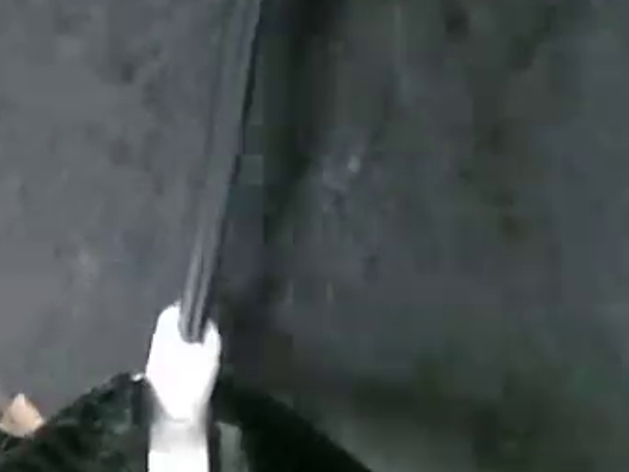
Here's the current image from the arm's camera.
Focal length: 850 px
distance from the surface at column 165, row 374 to the surface at column 572, row 418 (cm)? Round it. Answer: 5
I want to know how far the surface at column 572, row 418 is from the camera. (in cm) Round it. Answer: 11
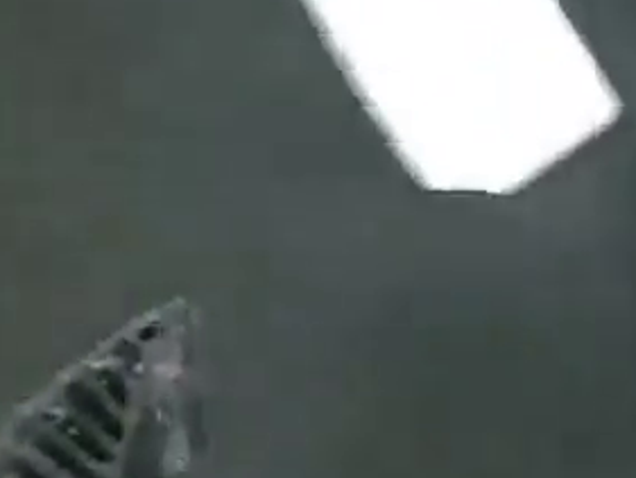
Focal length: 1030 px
distance from the surface at column 157, row 69 to the surface at column 587, row 82 (cm)? Round it. Answer: 9
I want to know how far the surface at column 59, row 46 is from the camera. (in cm) Round it. Answer: 20
